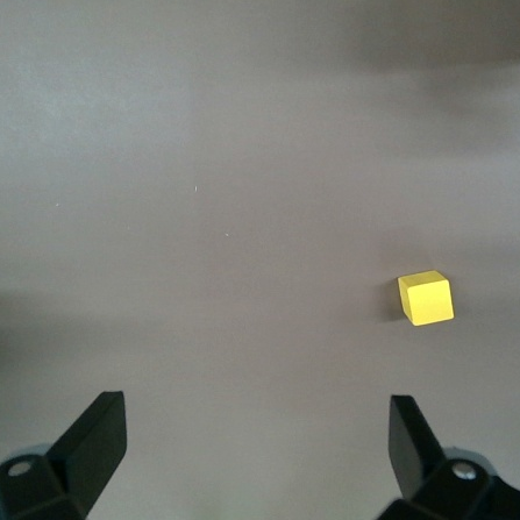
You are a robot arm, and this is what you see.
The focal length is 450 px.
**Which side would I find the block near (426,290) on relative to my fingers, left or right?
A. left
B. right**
B

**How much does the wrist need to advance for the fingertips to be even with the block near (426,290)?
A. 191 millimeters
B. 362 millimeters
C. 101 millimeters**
B

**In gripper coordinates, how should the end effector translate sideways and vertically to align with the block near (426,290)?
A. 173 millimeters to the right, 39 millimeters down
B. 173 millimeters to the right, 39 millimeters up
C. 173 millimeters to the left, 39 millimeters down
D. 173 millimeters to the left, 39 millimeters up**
A

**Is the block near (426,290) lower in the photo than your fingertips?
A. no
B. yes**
A

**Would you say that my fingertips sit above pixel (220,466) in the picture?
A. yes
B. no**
A

